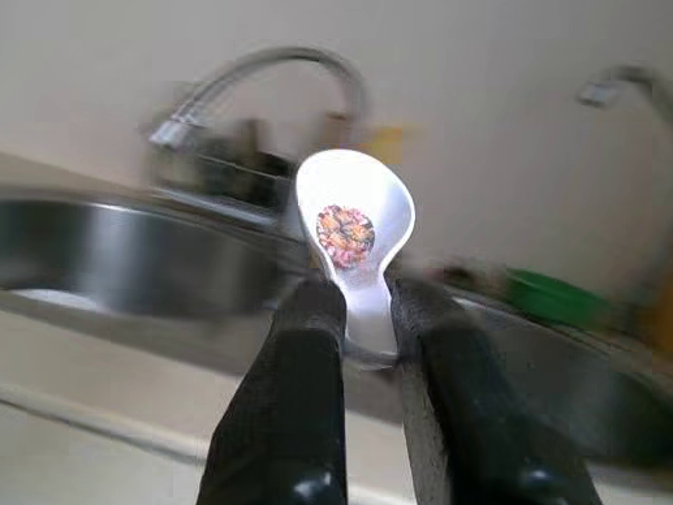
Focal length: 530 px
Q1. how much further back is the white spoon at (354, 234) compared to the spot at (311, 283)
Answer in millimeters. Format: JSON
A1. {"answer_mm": 41}

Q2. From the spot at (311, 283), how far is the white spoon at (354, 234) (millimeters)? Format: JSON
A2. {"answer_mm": 43}

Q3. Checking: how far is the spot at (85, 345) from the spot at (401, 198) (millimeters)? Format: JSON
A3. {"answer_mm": 243}

